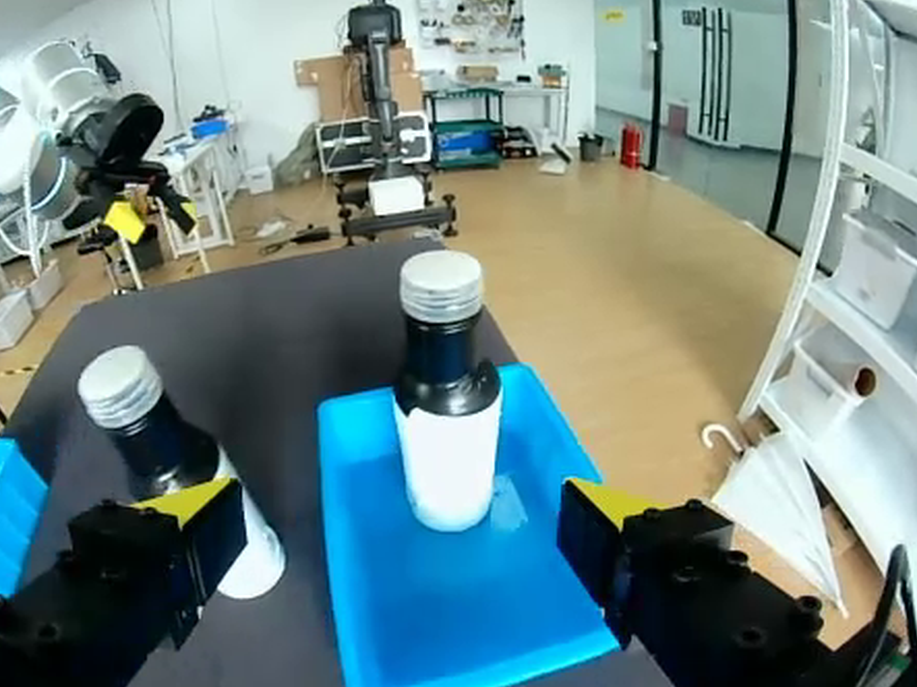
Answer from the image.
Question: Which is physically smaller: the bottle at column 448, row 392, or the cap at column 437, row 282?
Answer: the cap

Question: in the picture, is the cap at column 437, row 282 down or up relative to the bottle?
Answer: up

